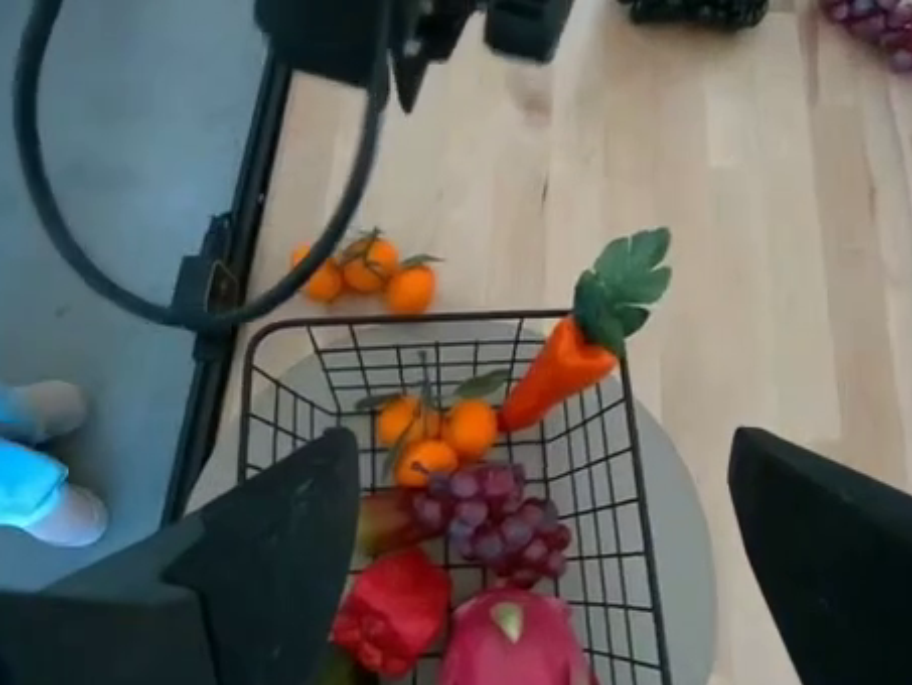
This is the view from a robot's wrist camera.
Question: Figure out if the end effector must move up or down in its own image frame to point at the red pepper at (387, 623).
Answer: Down, in its own frame.

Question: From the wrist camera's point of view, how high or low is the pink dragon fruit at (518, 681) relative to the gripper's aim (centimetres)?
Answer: Roughly 22.2 cm down.

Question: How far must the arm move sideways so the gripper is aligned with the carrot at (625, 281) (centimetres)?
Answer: Close to 7.4 cm to the right.

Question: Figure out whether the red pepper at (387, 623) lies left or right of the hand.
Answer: For the red pepper at (387, 623), it's left.

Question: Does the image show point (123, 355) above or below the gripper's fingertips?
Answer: Point (123, 355) appears above the gripper's fingertips in the image.

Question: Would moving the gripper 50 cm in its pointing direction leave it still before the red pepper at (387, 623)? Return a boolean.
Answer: false

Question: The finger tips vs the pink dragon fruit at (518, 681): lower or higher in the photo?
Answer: In the photo, the finger tips appear higher than the pink dragon fruit at (518, 681).

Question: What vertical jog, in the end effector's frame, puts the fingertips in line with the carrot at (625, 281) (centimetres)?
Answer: It's 2.7 cm down.

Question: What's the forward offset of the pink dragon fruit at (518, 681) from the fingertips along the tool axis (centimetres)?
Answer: Approx. 16.8 cm.

